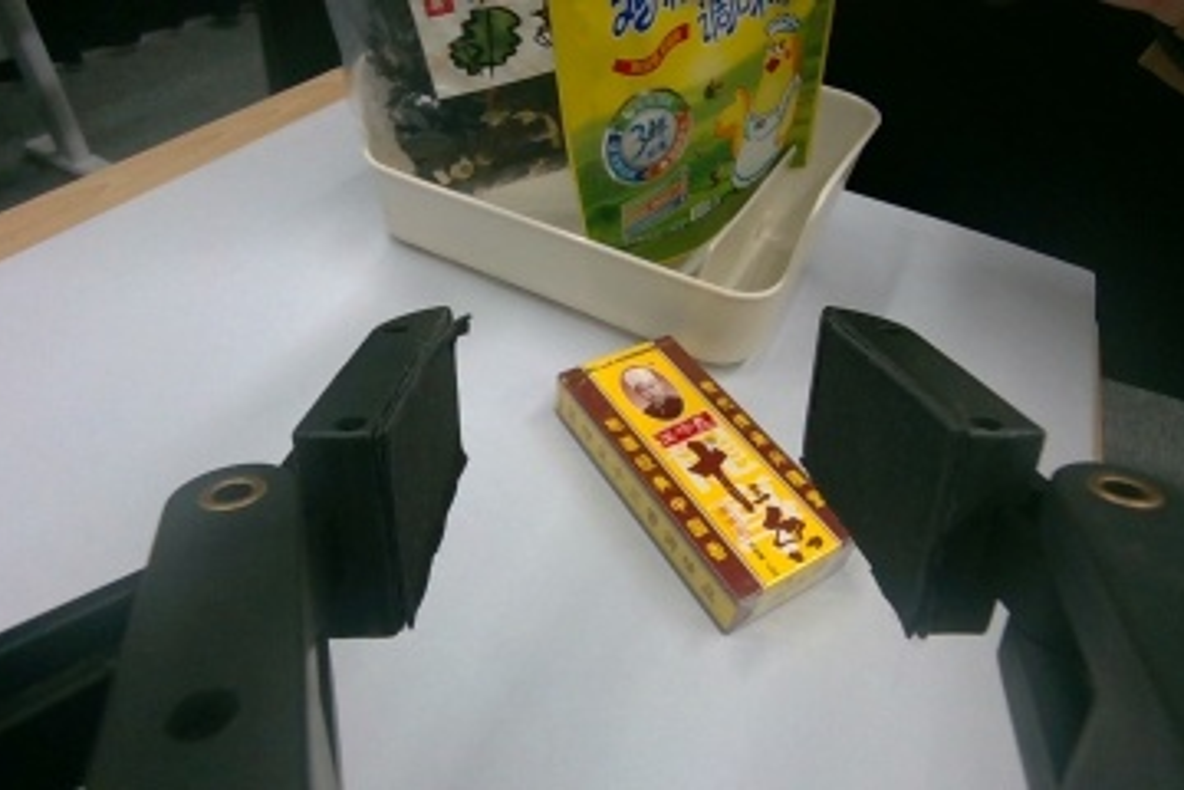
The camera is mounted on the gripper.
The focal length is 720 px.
Report the longest visible dimension of the yellow box. In centimetres, please. A rough figure will do.
Answer: 12 cm
